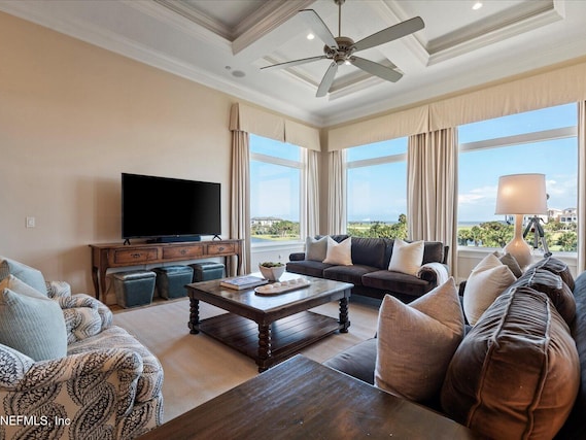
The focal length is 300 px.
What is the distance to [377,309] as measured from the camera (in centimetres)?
373

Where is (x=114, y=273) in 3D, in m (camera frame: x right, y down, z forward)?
(-2.27, 0.68, 3.83)

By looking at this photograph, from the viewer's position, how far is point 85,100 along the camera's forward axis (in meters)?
3.62

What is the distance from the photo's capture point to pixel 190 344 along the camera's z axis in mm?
2650

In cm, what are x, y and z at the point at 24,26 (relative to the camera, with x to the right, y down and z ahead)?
(-288, -208, 321)

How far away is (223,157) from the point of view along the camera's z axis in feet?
16.5

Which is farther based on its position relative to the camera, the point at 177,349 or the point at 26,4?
the point at 26,4

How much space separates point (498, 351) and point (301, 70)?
16.0ft

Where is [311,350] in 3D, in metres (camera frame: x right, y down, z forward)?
(0.15, 1.10, 2.56)

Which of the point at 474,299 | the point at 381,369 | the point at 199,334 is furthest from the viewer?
the point at 199,334

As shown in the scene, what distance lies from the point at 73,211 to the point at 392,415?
13.2 feet

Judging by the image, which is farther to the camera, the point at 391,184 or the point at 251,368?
the point at 391,184

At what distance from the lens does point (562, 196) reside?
4061 mm

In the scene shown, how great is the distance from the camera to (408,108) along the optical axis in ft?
17.4

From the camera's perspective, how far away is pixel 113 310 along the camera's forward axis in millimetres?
3567

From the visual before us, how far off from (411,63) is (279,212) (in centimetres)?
334

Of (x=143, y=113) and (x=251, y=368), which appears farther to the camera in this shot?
(x=143, y=113)

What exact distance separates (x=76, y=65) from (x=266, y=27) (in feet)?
7.48

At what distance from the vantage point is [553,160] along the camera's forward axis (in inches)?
163

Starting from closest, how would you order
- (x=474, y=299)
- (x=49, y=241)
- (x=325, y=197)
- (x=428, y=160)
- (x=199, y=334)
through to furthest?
(x=474, y=299), (x=199, y=334), (x=49, y=241), (x=428, y=160), (x=325, y=197)

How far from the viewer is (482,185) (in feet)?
15.4

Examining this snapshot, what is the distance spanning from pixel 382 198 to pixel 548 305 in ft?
16.5

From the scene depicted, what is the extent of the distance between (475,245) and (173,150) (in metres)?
4.78
